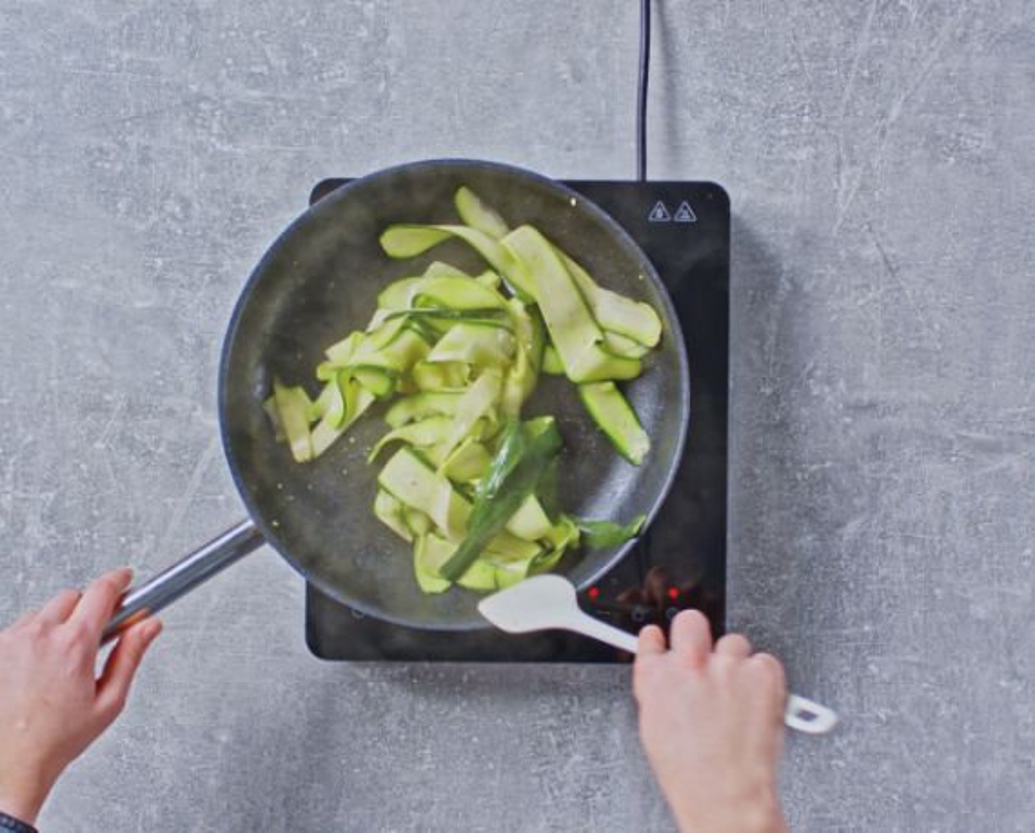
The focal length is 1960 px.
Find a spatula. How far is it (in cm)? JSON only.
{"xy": [569, 616], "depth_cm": 119.3}
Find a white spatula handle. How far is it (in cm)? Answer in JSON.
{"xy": [794, 703], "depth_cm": 114.3}
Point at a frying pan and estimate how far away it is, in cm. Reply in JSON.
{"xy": [345, 302], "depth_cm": 127.5}
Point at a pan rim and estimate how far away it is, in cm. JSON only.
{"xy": [344, 195], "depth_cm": 122.5}
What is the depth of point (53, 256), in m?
1.328
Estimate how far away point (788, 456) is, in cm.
130.4
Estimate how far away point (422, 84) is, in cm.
132.4
